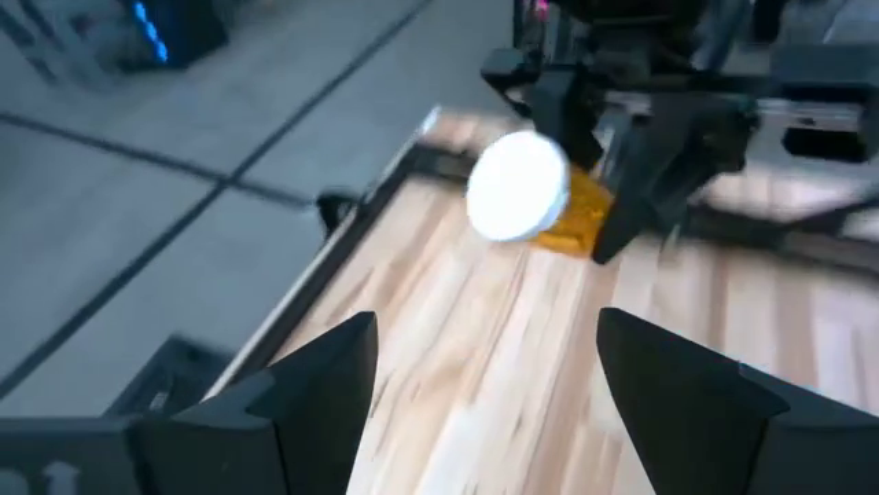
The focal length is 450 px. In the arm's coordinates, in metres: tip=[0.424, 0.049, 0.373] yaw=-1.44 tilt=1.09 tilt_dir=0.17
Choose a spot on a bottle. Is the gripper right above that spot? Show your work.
Bottle: at (543, 200)
Where the gripper would land: below the picture
Error right in the picture: about 0.026 m
Error up in the picture: about 0.067 m
Picture right, in the arm's axes = (cos(yaw), sin(yaw)) = (cos(-1.44), sin(-1.44)) = (0.130, -0.991)
Picture up, in the arm's axes = (-sin(yaw), cos(yaw)) = (0.991, 0.130)
Move = error right * picture right + error up * picture up = 0.026 * (0.130, -0.991) + 0.067 * (0.991, 0.130) = (0.070, -0.017) m
Target = tip + move = (0.424, 0.049) + (0.070, -0.017) = (0.494, 0.032) m
Length of the move = sqrt(0.070^2 + (-0.017)^2) = 0.072 m
Lined up (within 0.02 m)? 0.072 >= 0.02, so no
